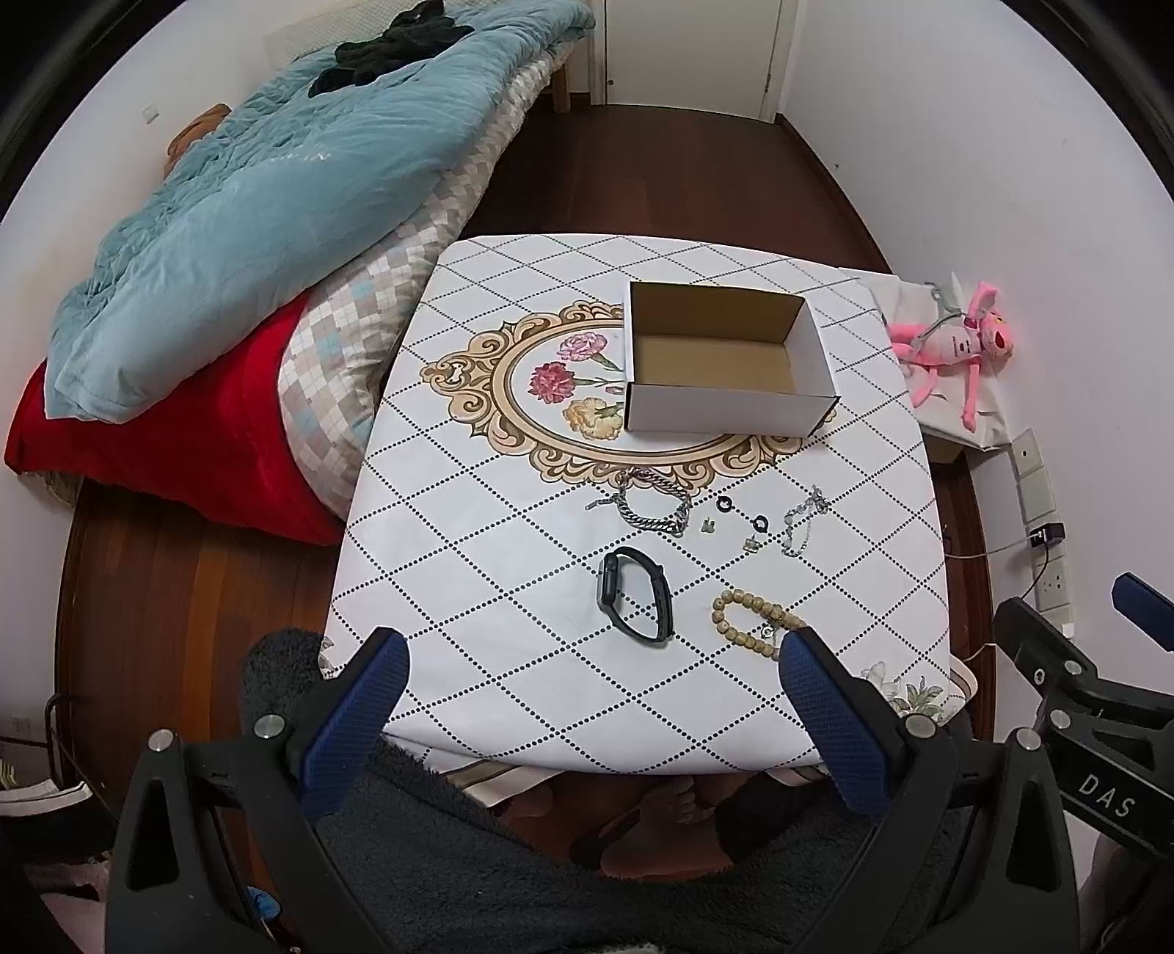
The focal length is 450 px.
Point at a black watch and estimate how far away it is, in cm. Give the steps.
Location: (609, 571)
Opposite edges: (635, 549), (635, 638)
Span in the image = 638 − 549 = 89 px
Actual span ≈ 6.7 cm
Distance from the camera = focal length × actual span ÷ span in the image = 450 × 6.7 ÷ 89 = 33.9 cm
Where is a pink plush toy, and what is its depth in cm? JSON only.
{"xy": [923, 349], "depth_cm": 70.6}
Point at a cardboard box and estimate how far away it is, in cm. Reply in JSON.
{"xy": [715, 359], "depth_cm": 41.5}
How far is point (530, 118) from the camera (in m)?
1.509
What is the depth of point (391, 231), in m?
0.486
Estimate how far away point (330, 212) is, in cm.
37.1
